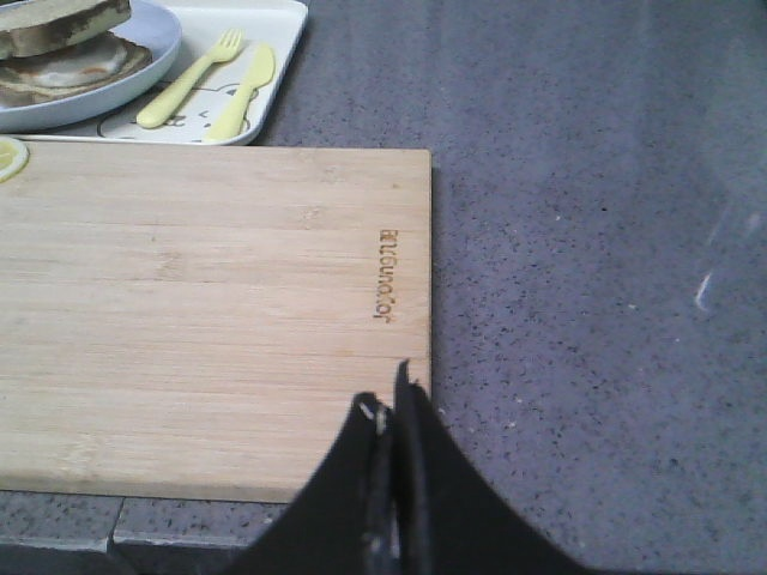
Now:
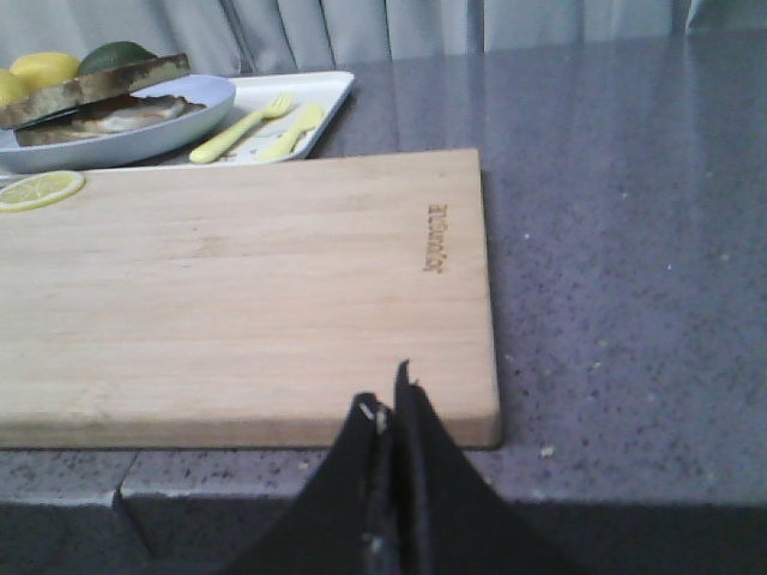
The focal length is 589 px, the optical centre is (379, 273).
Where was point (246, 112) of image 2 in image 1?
[194, 51]
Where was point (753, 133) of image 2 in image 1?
[684, 144]
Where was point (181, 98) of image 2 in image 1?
[122, 41]
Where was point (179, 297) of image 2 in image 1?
[146, 334]
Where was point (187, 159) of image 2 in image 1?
[134, 121]
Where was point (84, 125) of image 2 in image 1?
[19, 75]
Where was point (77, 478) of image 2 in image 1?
[72, 524]
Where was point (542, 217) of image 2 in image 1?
[483, 239]
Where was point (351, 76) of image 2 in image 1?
[305, 7]
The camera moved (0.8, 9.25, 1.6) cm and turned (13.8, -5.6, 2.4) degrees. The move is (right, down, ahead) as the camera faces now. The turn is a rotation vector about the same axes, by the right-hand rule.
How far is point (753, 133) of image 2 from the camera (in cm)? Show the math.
Match in image 1: (684, 144)
Lens distortion: small
With the camera's turn undone = (684, 144) rotated by (-13.8, 5.6, -2.4) degrees = (749, 271)
Disparity in y = 271 - 133 = 138 px
Pixels from centre = 271 - 273 = -2 px
Depth = (focal length * move down - pixels from centre * move ahead) / disparity = (589 * 9.25 - (-2) * 1.6) / 138 = (5448.25 - (-3.2)) / 138 = 5451.45 / 138 = 39.5 cm
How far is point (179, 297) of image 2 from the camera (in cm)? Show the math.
Match in image 1: (146, 334)
Lens distortion: small
With the camera's turn undone = (146, 334) rotated by (-13.8, 5.6, -2.4) degrees = (205, 488)
Disparity in y = 488 - 297 = 191 px
Pixels from centre = 488 - 273 = 215 px
Depth = (focal length * move down - pixels from centre * move ahead) / disparity = (589 * 9.25 - 215 * 1.6) / 191 = (5448.25 - 344) / 191 = 5104.25 / 191 = 26.7 cm
